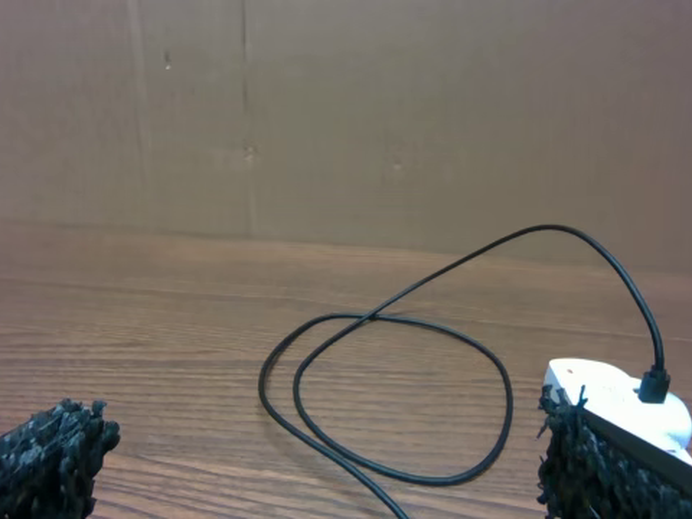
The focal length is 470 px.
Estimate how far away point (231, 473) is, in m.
0.304
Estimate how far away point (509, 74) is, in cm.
52.8
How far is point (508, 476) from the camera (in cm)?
30.4
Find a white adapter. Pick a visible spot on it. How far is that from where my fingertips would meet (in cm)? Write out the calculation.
Where the fingertips would meet: at (327, 429), depth ≈ 9.5 cm
White adapter: at (658, 423), depth ≈ 27.4 cm
Forward = object depth − fingertip depth = 27.4 − 9.5 = 17.9 cm
Right of the fingertips ≈ 19.5 cm
Down from the fingertips ≈ 6.3 cm
Distance = √(forward² + right² + down²) = √(17.9² + 19.5² + 6.3²) = 27.2 cm
